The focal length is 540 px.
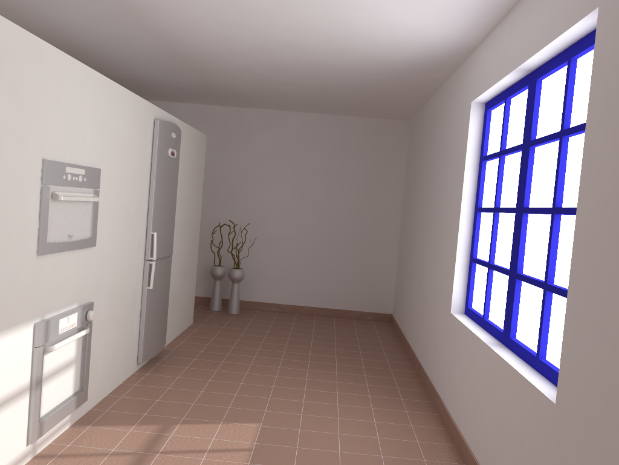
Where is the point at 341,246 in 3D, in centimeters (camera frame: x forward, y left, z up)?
(668, -40, -18)

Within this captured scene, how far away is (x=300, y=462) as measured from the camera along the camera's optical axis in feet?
9.33

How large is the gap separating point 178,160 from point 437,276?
91.5 inches

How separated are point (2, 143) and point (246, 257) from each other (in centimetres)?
462

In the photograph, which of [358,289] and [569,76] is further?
[358,289]

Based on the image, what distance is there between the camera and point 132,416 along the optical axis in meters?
3.24

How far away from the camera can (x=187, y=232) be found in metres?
5.19

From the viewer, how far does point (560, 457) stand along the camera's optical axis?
189cm

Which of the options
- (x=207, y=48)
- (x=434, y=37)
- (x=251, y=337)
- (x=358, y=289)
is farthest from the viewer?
(x=358, y=289)

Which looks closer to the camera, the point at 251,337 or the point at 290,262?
the point at 251,337

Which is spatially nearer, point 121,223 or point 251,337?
point 121,223

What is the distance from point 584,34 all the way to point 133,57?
3665 mm

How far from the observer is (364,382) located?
4257mm

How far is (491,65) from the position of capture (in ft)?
10.5

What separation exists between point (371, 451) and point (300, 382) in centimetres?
116

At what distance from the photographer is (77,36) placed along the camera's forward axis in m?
4.10

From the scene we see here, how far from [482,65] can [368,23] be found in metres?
0.78

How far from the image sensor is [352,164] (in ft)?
21.8

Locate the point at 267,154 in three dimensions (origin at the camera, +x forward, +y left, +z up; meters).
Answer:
(6.67, 0.52, 0.97)

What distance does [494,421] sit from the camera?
260 centimetres

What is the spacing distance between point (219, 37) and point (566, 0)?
2407 millimetres

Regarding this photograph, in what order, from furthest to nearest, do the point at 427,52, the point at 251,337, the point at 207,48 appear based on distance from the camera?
the point at 251,337, the point at 207,48, the point at 427,52

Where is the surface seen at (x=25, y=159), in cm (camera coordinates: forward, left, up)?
(237, 126, 32)
